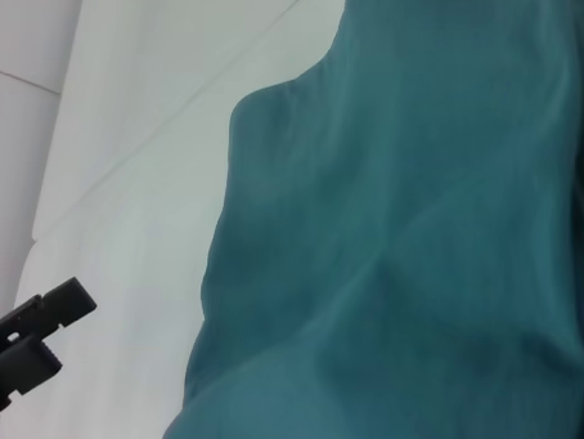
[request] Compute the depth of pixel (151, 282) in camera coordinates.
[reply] 56.6 centimetres
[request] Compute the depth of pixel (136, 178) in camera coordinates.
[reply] 66.4 centimetres
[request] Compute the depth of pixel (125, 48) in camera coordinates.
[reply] 81.7 centimetres
